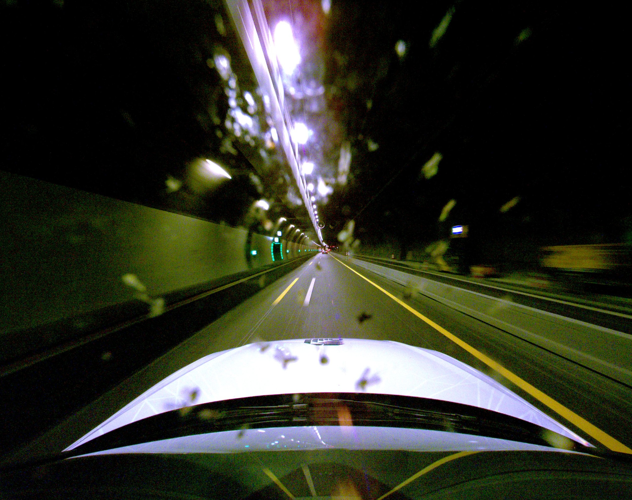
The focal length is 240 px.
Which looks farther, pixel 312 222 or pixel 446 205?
pixel 312 222

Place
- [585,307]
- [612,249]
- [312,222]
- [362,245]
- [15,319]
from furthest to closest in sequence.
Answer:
[362,245] → [312,222] → [612,249] → [585,307] → [15,319]

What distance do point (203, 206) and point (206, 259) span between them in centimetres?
280

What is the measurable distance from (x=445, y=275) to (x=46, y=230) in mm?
15133

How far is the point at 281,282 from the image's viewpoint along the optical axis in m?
11.1

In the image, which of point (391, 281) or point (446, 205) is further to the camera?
point (446, 205)

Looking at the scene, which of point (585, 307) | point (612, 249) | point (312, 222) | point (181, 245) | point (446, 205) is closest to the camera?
point (585, 307)

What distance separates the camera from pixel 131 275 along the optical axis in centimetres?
743

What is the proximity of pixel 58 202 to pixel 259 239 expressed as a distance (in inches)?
670

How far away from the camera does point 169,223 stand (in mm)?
9189

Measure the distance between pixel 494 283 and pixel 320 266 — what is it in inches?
530

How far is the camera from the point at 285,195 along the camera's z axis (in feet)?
52.3

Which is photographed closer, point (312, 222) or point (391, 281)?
point (391, 281)

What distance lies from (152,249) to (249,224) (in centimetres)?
995

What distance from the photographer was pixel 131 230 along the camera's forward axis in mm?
7532

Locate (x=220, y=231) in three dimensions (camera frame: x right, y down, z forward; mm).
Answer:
(-5842, -1008, 13775)

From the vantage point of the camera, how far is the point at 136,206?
24.5 ft

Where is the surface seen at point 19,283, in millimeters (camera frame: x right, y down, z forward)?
(-6014, 683, 4730)

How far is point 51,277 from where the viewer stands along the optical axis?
5273 millimetres

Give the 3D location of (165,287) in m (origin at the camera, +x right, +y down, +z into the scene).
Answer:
(-5.77, 1.42, 8.81)

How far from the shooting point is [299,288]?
9178 mm

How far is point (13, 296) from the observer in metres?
4.59

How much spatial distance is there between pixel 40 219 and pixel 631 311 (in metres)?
13.4
